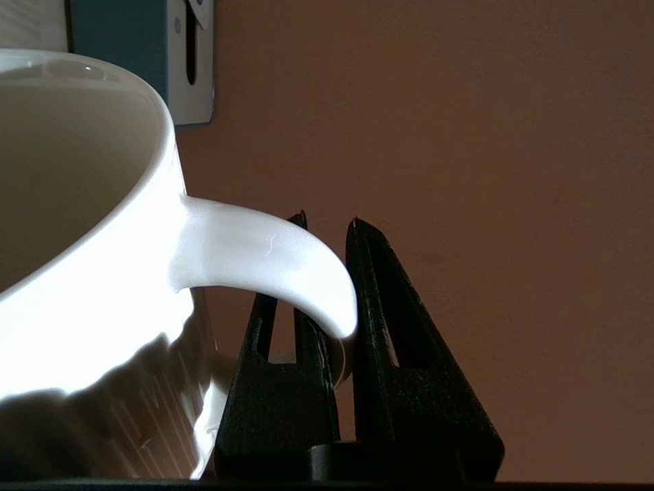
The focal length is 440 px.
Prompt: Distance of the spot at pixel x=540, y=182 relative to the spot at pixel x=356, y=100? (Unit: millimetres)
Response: about 197 mm

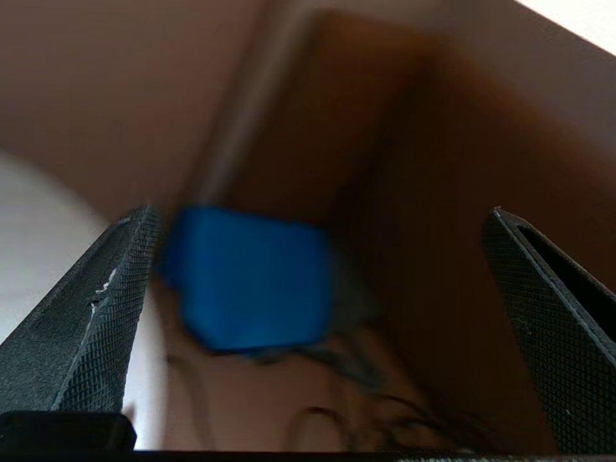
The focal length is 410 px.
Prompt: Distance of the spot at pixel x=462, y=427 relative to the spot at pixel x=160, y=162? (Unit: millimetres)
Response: about 700 mm

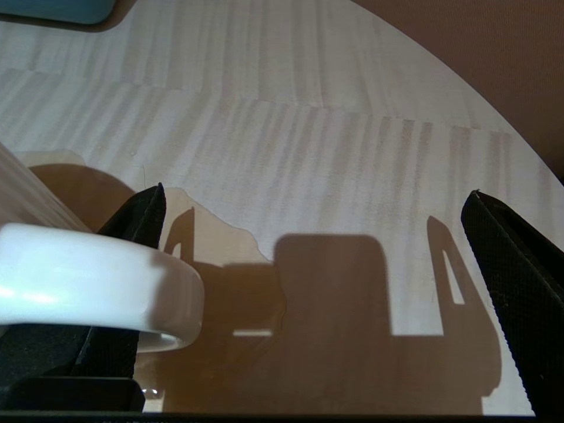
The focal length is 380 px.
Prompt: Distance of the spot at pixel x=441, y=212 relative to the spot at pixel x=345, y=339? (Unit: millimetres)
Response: about 71 mm

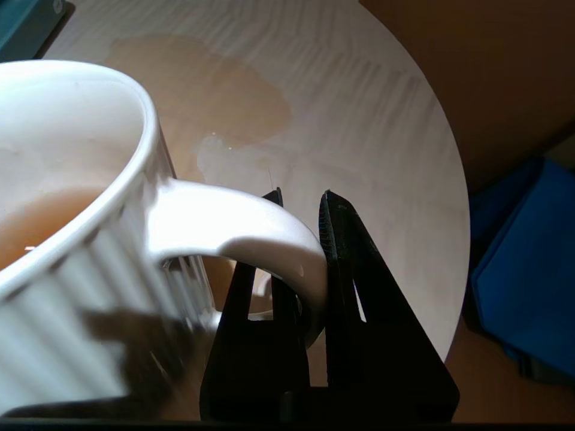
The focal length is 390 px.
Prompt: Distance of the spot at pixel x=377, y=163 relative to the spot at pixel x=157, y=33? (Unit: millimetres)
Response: about 230 mm

